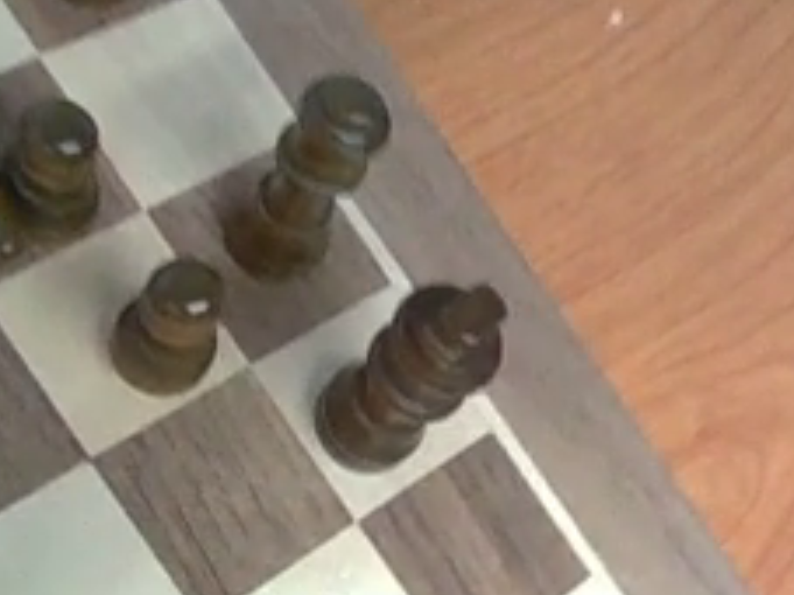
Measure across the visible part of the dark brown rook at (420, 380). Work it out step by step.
True span ≈ 1.5 cm
Edges: (378, 338), (452, 412)
Span in pixels = √((452 − 378)² + (412 − 338)²) = 105 px
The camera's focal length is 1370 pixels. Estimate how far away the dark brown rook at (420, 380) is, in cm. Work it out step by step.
Distance = focal length × true span ÷ span in pixels = 1370 × 1.5 ÷ 105 = 19.6 cm
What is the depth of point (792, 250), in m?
0.31
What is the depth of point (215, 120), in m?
0.23
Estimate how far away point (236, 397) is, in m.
0.22
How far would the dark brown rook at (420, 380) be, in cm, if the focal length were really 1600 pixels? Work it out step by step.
Distance = focal length × true span ÷ span in pixels = 1600 × 1.5 ÷ 105 = 22.9 cm
